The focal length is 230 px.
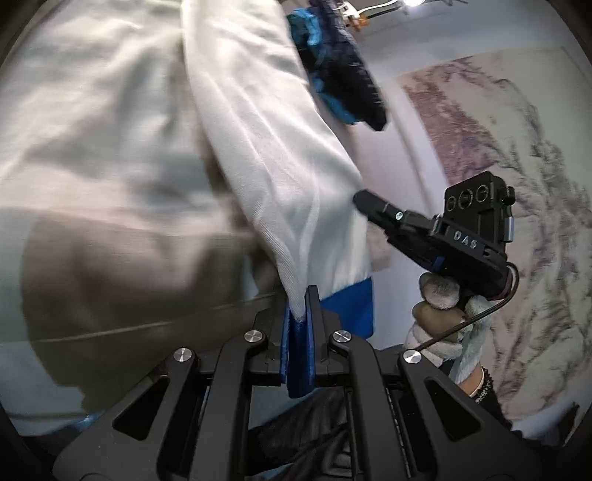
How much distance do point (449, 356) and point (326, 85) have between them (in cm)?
46.3

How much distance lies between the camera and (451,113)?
3.002 ft

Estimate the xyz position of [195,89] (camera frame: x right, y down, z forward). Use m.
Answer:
(-0.062, -0.090, 0.109)

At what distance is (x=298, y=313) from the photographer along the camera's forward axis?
0.104 m

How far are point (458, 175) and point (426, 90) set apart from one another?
0.558m

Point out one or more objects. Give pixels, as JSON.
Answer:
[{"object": "white garment", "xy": [259, 155]}]

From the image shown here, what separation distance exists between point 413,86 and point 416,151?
1.492 ft

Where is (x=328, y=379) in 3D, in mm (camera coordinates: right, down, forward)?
(11, 48, 65)

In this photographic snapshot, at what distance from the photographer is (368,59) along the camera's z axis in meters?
1.198

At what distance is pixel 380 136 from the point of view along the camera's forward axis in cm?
118.0

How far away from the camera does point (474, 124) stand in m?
0.841

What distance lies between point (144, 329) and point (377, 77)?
1648 millimetres

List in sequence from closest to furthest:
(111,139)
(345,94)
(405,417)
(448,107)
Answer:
(405,417), (111,139), (345,94), (448,107)

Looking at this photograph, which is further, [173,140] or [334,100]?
[334,100]

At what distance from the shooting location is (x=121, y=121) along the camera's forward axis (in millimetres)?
81

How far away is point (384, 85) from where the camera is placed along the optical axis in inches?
45.02

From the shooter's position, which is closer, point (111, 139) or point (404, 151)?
point (111, 139)

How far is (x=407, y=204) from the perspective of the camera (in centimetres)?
108.7
